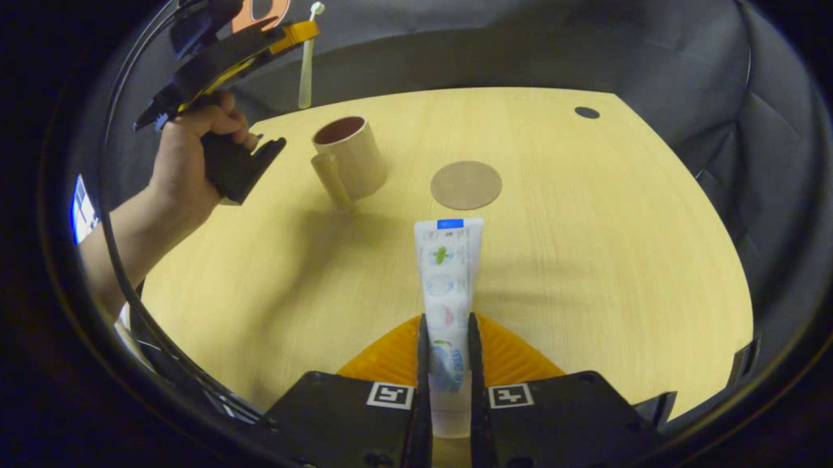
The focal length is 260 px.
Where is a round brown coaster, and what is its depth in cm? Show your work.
Location: (465, 182)
Endpoints: (430, 185), (501, 185)
Size in pixels = 501 - 430 = 71 px
Physical size: about 9.1 cm
Distance from the camera = focal length * physical size / size in pixels = 260 * 9.1 / 71 = 33.3 cm
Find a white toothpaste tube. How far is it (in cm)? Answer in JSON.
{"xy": [447, 238], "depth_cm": 14.8}
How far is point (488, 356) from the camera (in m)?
0.10
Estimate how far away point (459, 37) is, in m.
0.45
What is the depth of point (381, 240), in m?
0.28
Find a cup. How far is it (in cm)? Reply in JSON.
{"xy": [347, 162], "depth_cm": 28.4}
